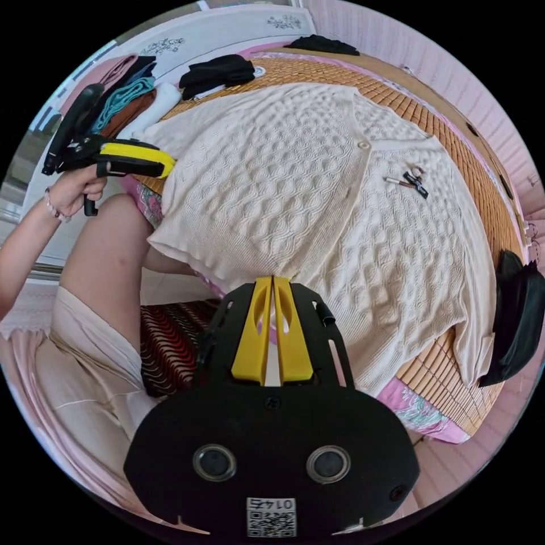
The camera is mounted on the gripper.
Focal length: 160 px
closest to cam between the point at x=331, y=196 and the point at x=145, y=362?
point at x=331, y=196

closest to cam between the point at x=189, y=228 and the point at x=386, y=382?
point at x=386, y=382

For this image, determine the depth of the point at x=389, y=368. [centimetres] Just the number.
13.3

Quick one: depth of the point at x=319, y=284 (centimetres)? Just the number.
16.3

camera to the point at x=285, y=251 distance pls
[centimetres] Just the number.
17.0

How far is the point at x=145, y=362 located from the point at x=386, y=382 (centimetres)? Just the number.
38.5

